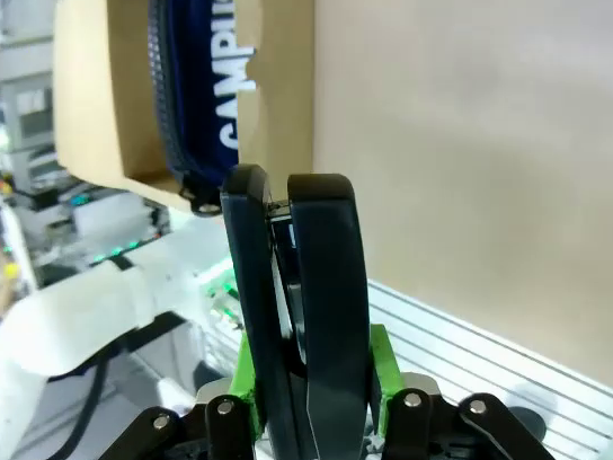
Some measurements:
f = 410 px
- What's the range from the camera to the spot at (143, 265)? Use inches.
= 22.8
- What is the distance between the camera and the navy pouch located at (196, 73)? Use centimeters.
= 31.3
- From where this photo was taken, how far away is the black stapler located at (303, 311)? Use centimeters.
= 11.1
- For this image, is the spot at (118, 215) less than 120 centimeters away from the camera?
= Nope.
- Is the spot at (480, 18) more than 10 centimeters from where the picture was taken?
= Yep.
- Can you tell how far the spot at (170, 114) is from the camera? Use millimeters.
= 306
